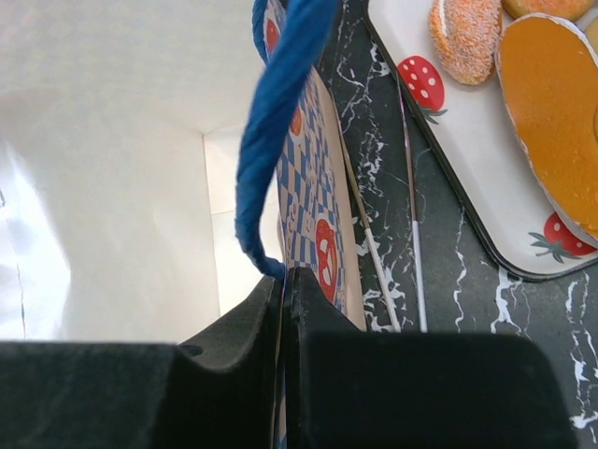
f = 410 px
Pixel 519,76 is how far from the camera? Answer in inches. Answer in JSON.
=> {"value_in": 13.1}
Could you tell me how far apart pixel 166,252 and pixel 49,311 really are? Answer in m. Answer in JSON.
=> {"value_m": 0.082}
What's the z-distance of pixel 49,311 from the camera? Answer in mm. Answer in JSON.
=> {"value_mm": 255}
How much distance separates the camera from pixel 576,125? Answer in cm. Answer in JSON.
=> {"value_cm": 30.4}
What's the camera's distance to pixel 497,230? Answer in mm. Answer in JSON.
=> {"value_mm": 352}
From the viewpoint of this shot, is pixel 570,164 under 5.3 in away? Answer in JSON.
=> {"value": false}
